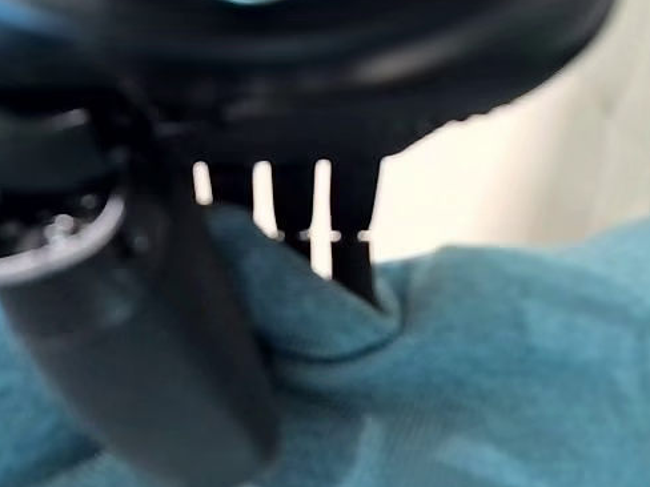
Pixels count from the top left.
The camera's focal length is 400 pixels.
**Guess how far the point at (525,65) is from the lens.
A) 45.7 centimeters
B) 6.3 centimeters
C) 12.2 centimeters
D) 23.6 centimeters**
B

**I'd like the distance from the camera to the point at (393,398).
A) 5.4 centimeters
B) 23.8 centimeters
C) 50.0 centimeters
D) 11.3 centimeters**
D

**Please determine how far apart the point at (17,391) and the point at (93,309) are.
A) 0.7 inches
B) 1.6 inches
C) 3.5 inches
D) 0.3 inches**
B

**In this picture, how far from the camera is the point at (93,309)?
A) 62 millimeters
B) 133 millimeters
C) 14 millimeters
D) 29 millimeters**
A

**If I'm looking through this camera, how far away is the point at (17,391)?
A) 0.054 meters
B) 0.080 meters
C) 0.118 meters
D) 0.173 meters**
B

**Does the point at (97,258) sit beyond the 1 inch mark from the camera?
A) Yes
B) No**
A

